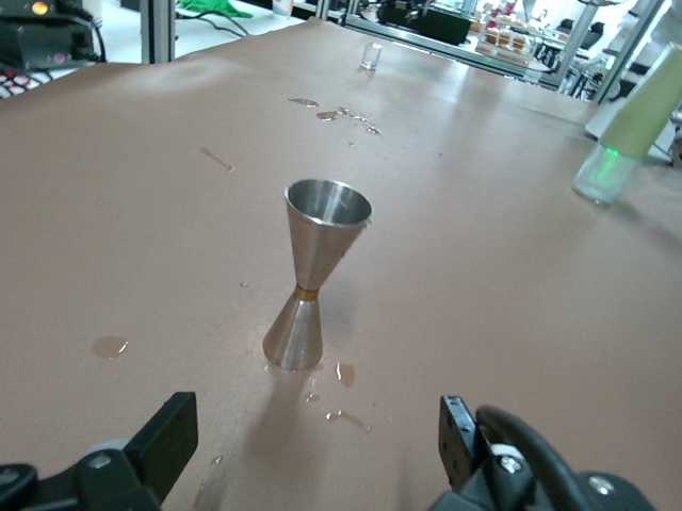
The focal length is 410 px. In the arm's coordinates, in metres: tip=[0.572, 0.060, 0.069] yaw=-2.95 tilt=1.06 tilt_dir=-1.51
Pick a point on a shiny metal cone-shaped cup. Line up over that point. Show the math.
Shiny metal cone-shaped cup: at (327, 212)
Spot straight below the gripper: (294, 501)
Offset right in the image ≈ -0.004 m
Offset up in the image ≈ 0.109 m
Image right, in the arm's axes = (cos(yaw), sin(yaw)) = (cos(-2.95), sin(-2.95)) = (-0.982, -0.190)
Image up, in the arm's axes = (-sin(yaw), cos(yaw)) = (0.190, -0.982)
Move = offset right * image right + offset up * image up = -0.004 * (-0.982, -0.190) + 0.109 * (0.190, -0.982) = (0.025, -0.106) m
Target = tip + move = (0.572, 0.060) + (0.025, -0.106) = (0.597, -0.046) m
Distance to move = sqrt(0.025^2 + (-0.106)^2) = 0.109 m
Already lined up (within 0.02 m)? 0.109 >= 0.02, so no
